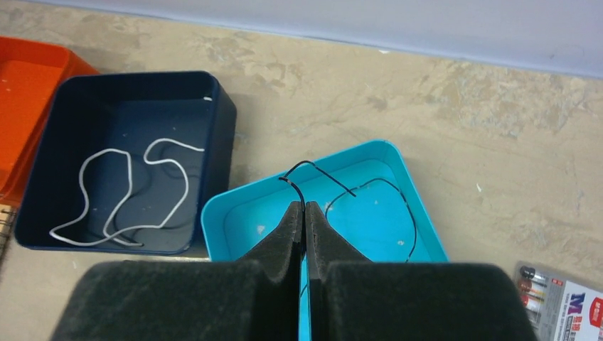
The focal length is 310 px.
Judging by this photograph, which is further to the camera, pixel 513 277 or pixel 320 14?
pixel 320 14

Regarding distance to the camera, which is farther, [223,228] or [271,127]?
[271,127]

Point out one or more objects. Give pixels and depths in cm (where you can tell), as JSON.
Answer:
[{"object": "teal tray", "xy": [245, 190], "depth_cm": 28.1}, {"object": "black cable", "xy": [333, 179]}, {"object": "white cable", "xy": [187, 187]}]

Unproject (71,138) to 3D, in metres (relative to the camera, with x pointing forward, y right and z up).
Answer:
(0.343, -0.265, 0.041)

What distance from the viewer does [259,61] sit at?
0.38 m

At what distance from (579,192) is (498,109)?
0.357ft

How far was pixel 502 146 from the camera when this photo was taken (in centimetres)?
31.3

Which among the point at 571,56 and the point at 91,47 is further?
the point at 91,47

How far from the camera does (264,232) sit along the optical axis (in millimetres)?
315

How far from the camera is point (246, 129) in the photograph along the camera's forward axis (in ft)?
1.16

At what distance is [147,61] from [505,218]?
455 mm

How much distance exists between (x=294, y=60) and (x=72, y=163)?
0.28 meters

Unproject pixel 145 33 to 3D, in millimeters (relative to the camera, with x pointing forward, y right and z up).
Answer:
(415, -220, 194)

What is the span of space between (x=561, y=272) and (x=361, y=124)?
23.0cm

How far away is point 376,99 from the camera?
34.5cm

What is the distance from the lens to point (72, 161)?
1.132 ft

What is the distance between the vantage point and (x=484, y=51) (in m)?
0.34

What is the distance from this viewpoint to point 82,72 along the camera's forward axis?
35.6 centimetres
